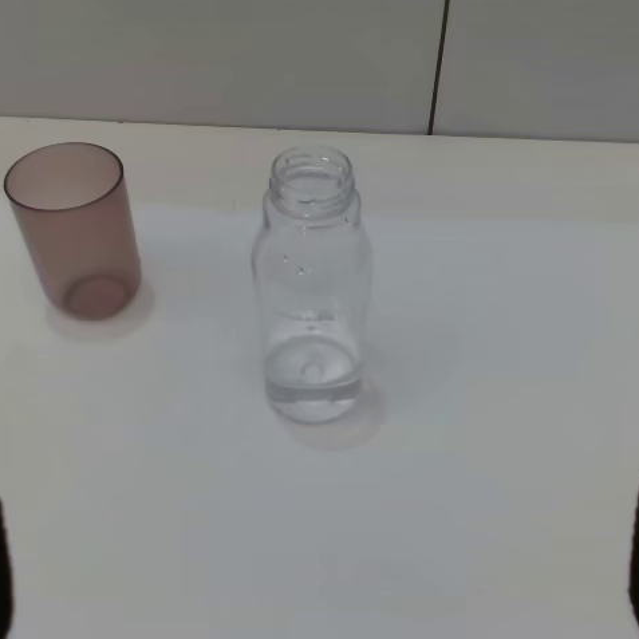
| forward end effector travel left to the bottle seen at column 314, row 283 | 28.3 centimetres |
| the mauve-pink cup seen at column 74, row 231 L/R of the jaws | Left |
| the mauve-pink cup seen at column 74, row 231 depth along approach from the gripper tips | 36.0 centimetres |
